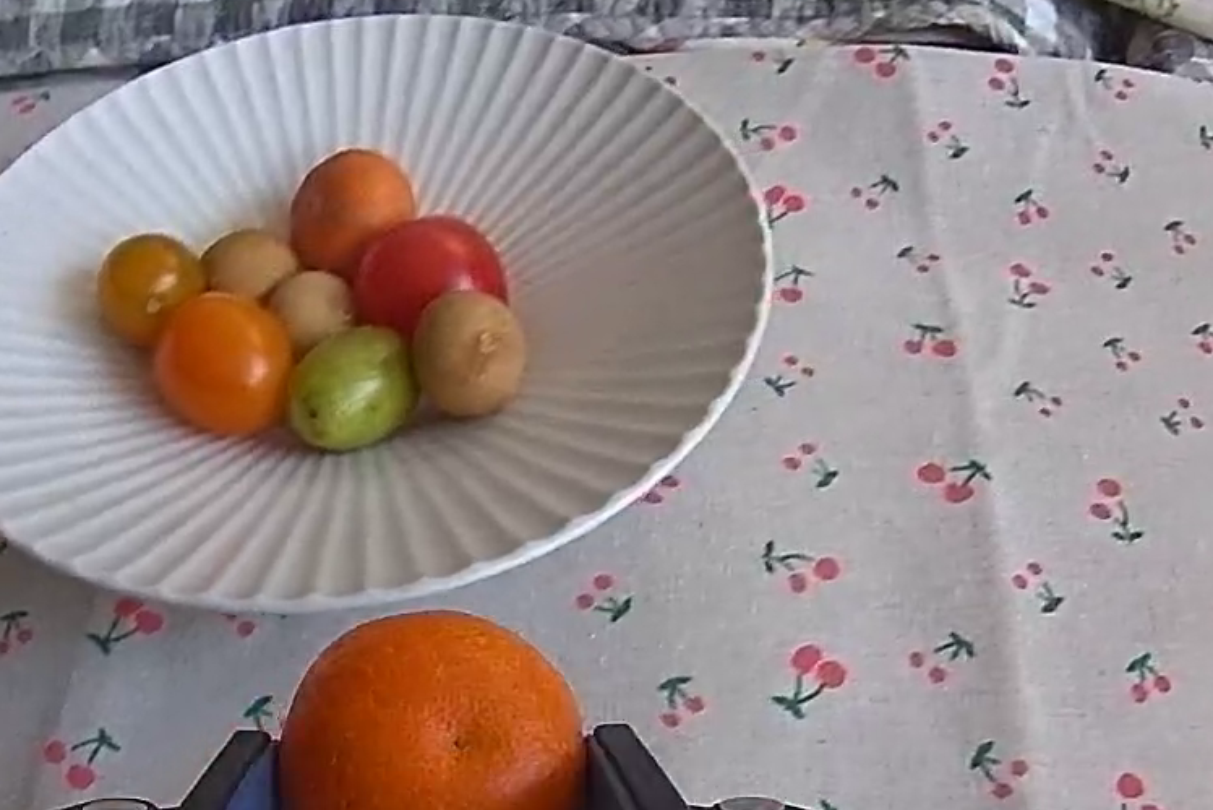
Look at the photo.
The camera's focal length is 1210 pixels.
Which of the red tomato @ (430,254) or the orange @ (430,737) has the larger y coordinate if y increases upward in the image?
the red tomato
If a horizontal line swept up the image from its bottom edge, which would it touch first, the red tomato @ (430,254) or the green fruit @ (349,387)?
the green fruit
